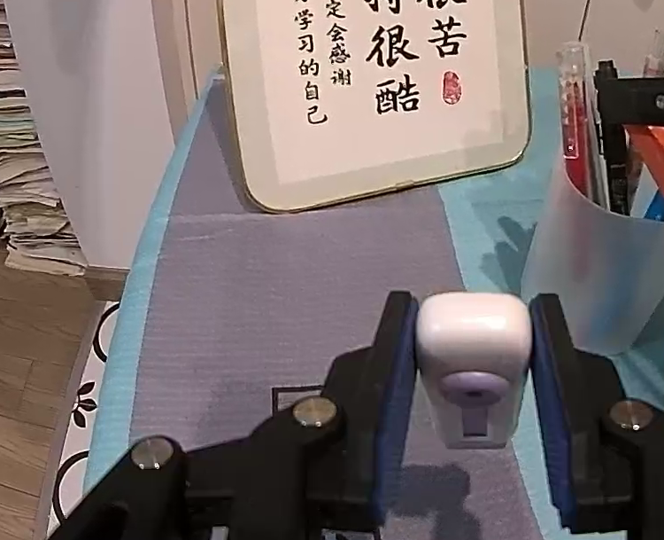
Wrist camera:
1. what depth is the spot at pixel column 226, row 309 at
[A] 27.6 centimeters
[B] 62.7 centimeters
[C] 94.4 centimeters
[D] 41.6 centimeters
[A]
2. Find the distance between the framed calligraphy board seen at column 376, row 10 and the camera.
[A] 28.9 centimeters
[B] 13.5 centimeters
[A]
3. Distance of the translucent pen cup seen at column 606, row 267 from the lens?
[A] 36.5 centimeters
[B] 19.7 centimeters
[B]
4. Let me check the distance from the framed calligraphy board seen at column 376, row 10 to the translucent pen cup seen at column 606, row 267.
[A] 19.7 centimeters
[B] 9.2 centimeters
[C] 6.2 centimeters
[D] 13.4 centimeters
[A]
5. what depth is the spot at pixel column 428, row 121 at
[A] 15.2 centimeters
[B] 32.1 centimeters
[B]
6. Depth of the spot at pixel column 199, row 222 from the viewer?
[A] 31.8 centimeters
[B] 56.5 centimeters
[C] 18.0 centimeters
[A]
